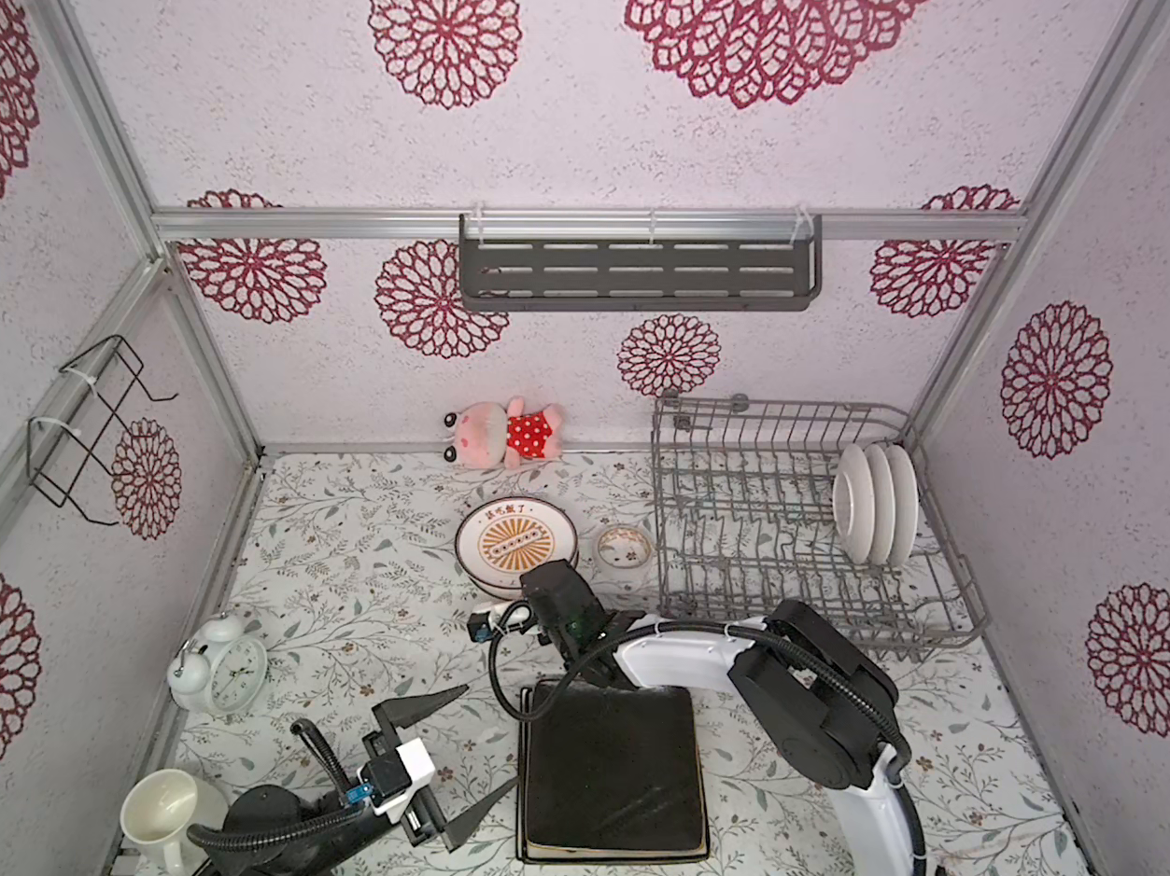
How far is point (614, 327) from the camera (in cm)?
110.4
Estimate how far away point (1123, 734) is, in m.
0.826
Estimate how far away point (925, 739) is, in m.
0.902
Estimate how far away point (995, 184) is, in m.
0.928
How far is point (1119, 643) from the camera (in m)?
0.834
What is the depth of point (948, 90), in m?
0.839
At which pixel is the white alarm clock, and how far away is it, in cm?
(224, 670), 87.2 cm
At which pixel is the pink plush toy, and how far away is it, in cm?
(481, 436), 116.2 cm
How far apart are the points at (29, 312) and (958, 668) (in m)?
1.229
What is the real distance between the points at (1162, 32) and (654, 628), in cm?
86.5
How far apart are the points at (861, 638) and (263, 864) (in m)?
0.811
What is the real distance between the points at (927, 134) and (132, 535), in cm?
116.0
